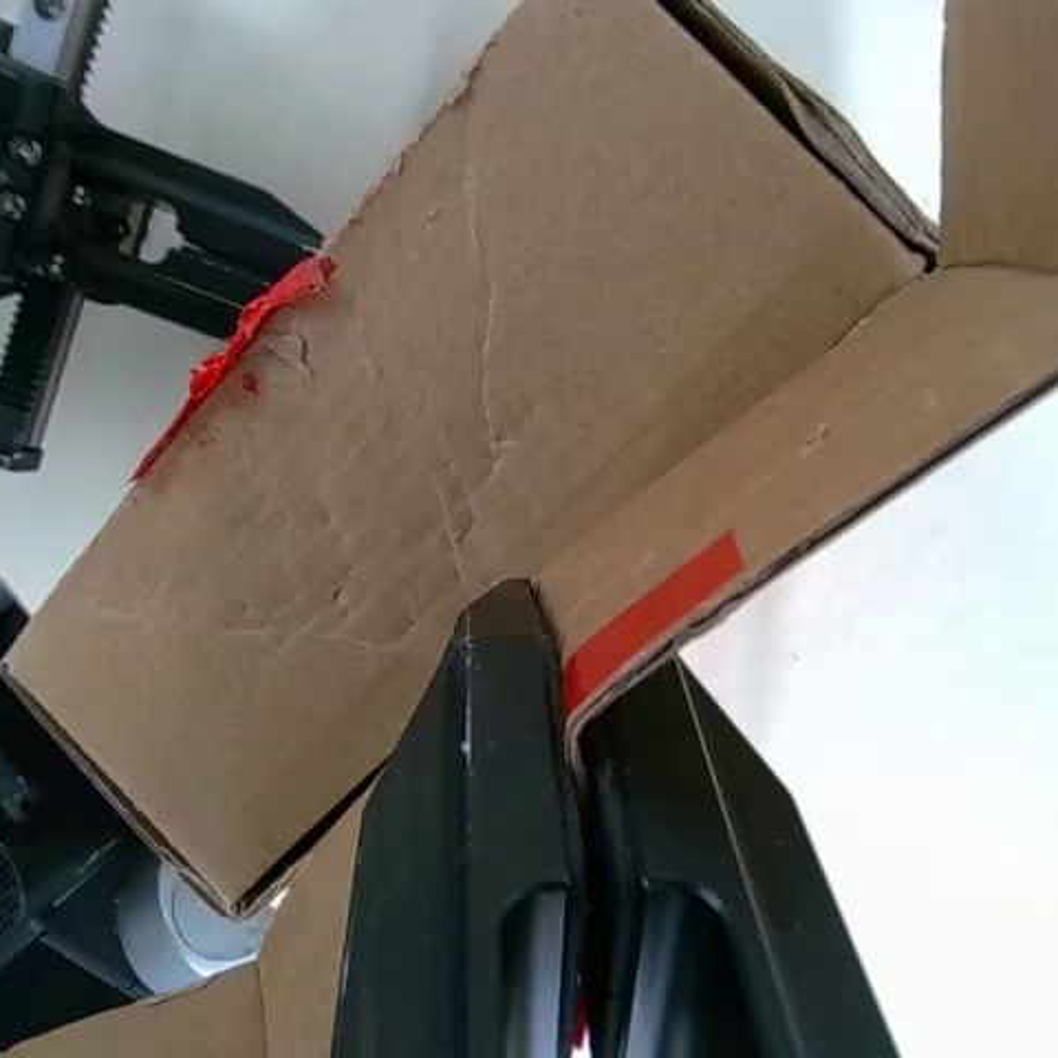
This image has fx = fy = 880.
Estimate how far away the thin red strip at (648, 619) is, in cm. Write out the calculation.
True size ≈ 1.7 cm
Opposite edges: (565, 689), (738, 544)
Apparent size = √((738 - 565)² + (689 - 544)²) = 226 px
Distance from the camera = focal length × true size / apparent size = 880 × 1.7 / 226 = 6.6 cm
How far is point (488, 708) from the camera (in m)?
0.07
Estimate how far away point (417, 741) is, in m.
0.07
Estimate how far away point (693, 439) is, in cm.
9.9
